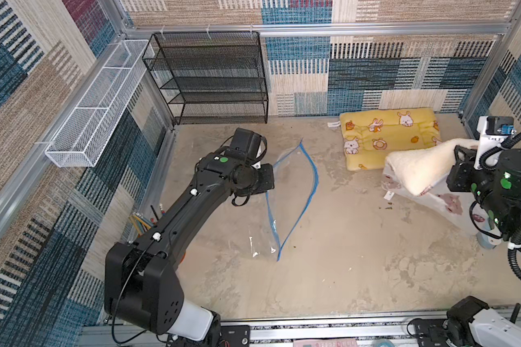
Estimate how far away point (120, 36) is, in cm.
92.5
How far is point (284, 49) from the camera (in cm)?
103.4
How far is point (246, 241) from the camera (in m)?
0.869
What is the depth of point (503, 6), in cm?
92.4
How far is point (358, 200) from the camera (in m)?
1.001
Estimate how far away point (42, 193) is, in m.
0.665
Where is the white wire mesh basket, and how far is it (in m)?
(83, 138), 0.718 m
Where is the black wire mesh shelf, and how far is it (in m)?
(205, 78), 1.108 m
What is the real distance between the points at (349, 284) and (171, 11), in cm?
93.3
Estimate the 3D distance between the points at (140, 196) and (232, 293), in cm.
48.4
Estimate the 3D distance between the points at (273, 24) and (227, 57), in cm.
20.6
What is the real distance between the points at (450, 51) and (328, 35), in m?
0.423
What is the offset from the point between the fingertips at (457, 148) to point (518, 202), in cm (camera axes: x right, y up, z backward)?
-1.2, -7.5, 19.8
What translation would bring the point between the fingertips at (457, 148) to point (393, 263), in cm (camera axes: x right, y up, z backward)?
-6.2, -32.5, -24.1
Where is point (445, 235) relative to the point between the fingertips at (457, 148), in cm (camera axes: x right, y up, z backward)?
11.0, -26.0, -29.8
